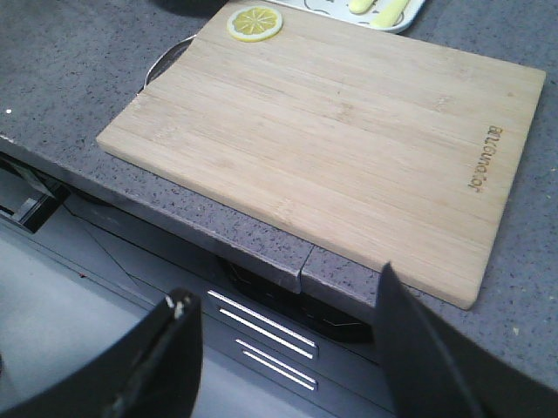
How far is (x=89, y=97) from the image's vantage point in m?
0.430

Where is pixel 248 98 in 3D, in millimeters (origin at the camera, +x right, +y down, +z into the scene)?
(-26, -92, 394)

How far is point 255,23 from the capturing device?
448mm

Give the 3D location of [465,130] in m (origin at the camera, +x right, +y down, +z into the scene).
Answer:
(0.155, -0.056, 0.355)

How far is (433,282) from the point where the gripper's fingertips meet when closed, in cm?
20.3

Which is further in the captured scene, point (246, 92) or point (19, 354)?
point (19, 354)

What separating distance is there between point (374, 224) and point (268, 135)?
0.120m

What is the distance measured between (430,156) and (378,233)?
8.3cm

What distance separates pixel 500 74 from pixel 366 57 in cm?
11.9

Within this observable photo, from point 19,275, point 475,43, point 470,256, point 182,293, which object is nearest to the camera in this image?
point 182,293

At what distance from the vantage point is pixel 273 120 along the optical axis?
377 mm

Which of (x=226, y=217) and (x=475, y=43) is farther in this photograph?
(x=475, y=43)

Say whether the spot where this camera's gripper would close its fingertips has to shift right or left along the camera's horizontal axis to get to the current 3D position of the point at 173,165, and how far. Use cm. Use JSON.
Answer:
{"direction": "left", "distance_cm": 8.9}

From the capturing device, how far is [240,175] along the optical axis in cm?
34.8

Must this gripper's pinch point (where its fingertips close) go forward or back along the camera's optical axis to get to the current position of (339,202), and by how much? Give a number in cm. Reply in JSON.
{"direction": "forward", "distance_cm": 21.1}

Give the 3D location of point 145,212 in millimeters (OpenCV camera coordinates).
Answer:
(-114, 12, 374)

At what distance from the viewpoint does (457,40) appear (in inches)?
17.31

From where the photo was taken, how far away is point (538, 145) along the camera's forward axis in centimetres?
36.0

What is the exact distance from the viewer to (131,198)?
36.3 cm

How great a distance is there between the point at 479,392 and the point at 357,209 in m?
0.260

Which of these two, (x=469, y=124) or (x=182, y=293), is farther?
(x=469, y=124)

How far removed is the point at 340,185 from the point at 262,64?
15.8cm

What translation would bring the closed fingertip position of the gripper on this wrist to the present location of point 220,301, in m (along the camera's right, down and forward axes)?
(-0.082, 0.114, 0.491)

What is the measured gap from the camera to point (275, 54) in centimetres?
42.4

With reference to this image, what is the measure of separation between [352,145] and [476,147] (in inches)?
3.81

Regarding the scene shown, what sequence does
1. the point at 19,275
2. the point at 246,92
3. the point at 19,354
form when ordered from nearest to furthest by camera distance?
the point at 246,92
the point at 19,354
the point at 19,275

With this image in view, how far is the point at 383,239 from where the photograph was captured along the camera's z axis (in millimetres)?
308
